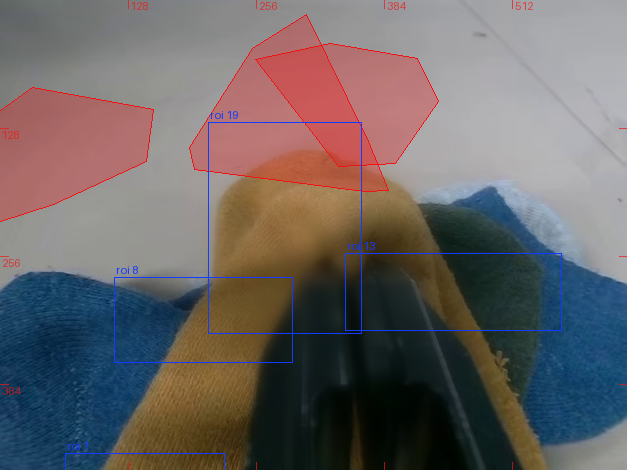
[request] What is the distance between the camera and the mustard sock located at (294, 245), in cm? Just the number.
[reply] 9.7
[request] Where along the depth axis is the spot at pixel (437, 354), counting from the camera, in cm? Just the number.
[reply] 6.0
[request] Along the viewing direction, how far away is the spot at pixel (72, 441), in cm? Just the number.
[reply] 9.4
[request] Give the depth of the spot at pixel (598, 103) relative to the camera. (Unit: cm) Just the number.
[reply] 24.4
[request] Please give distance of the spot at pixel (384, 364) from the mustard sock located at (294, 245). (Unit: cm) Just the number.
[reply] 4.4
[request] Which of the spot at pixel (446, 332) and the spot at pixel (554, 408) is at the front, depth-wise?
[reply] spot at pixel (446, 332)
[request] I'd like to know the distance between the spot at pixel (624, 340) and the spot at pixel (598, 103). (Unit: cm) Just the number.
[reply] 19.3
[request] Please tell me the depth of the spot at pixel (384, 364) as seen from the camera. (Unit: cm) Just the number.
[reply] 6.0
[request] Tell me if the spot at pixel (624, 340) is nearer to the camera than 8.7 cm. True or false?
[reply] false
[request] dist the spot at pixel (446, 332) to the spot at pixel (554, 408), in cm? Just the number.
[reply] 7.1
